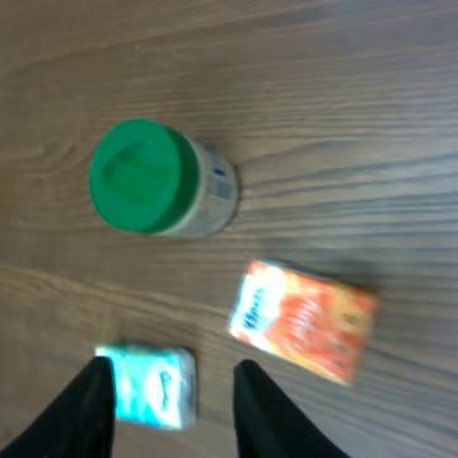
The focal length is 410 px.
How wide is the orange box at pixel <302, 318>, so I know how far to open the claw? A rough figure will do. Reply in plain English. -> Somewhere near 50 mm.
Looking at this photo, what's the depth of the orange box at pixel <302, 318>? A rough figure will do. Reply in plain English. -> About 238 mm from the camera.
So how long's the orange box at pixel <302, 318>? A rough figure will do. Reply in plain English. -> I'd guess 76 mm.
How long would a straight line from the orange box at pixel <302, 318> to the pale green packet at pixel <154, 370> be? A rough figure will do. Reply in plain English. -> approx 111 mm
